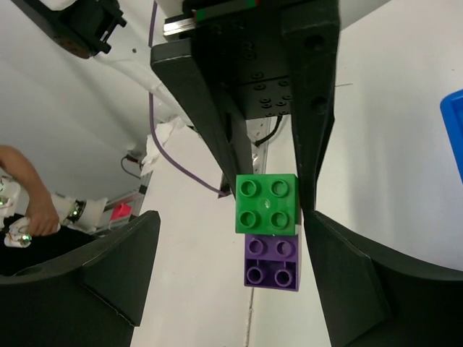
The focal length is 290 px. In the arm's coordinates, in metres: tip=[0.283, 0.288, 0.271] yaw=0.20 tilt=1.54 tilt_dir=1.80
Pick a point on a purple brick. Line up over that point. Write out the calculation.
Purple brick: at (272, 262)
Where the gripper would land: (240, 223)
Gap right in the image ≈ -0.001 m
Gap up in the image ≈ -0.012 m
Image right, in the arm's axes = (cos(yaw), sin(yaw)) = (cos(0.20), sin(0.20)) = (0.980, 0.199)
Image up, in the arm's axes = (-sin(yaw), cos(yaw)) = (-0.199, 0.980)
Move = gap right × image right + gap up × image up = -0.001 × (0.980, 0.199) + (-0.012) × (-0.199, 0.980) = (0.001, -0.012) m
Target = tip + move = (0.283, 0.288) + (0.001, -0.012) = (0.284, 0.276) m
Distance to move = √(0.001² + (-0.012)²) = 0.012 m
Lined up before the move (within 0.02 m)? 0.012 < 0.02, so yes
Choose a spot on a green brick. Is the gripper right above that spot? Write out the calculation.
Green brick: at (268, 198)
Where the gripper would land: (240, 223)
Gap right in the image ≈ 0.019 m
Gap up in the image ≈ 0.007 m
Image right, in the arm's axes = (cos(yaw), sin(yaw)) = (cos(0.20), sin(0.20)) = (0.980, 0.199)
Image up, in the arm's axes = (-sin(yaw), cos(yaw)) = (-0.199, 0.980)
Move = gap right × image right + gap up × image up = 0.019 × (0.980, 0.199) + 0.007 × (-0.199, 0.980) = (0.017, 0.011) m
Target = tip + move = (0.283, 0.288) + (0.017, 0.011) = (0.300, 0.299) m
Distance to move = √(0.017² + 0.011²) = 0.02025 m
Lined up (within 0.02 m)? 0.02025 ≥ 0.02, so no
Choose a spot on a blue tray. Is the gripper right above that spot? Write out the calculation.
Blue tray: at (451, 103)
Where the gripper would land: (240, 223)
Gap right in the image ≈ 0.138 m
Gap up in the image ≈ 0.169 m
Image right, in the arm's axes = (cos(yaw), sin(yaw)) = (cos(0.20), sin(0.20)) = (0.980, 0.199)
Image up, in the arm's axes = (-sin(yaw), cos(yaw)) = (-0.199, 0.980)
Move = gap right × image right + gap up × image up = 0.138 × (0.980, 0.199) + 0.169 × (-0.199, 0.980) = (0.102, 0.193) m
Target = tip + move = (0.283, 0.288) + (0.102, 0.193) = (0.385, 0.481) m
Distance to move = √(0.102² + 0.193²) = 0.218 m
Lined up (within 0.02 m)? 0.218 ≥ 0.02, so no
